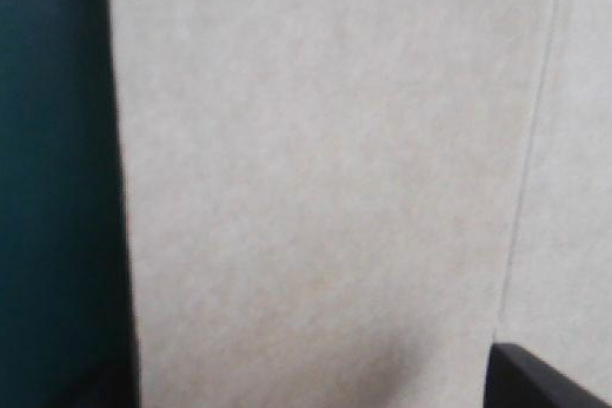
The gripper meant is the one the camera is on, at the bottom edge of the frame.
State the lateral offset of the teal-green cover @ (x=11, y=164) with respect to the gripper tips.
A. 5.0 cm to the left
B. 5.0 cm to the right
A.
